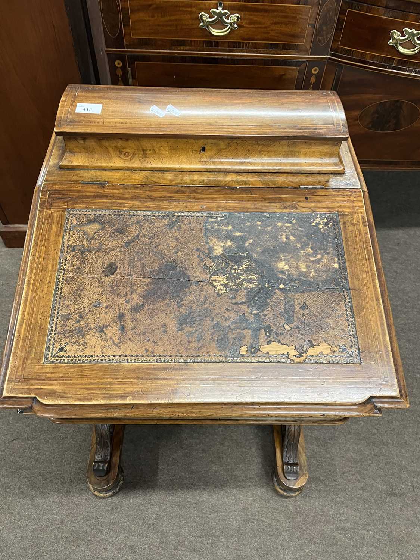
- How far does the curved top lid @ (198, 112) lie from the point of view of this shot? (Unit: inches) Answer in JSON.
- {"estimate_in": 49.6}
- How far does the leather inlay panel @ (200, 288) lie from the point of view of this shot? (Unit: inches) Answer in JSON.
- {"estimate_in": 45.7}
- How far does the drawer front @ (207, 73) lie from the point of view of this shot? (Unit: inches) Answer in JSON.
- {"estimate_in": 57.2}
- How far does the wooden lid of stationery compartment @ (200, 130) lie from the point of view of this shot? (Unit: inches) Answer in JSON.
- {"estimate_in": 48.8}
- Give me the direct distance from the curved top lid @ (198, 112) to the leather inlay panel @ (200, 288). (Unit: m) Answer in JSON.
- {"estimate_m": 0.321}
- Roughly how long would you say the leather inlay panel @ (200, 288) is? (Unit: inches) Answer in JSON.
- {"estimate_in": 18.5}
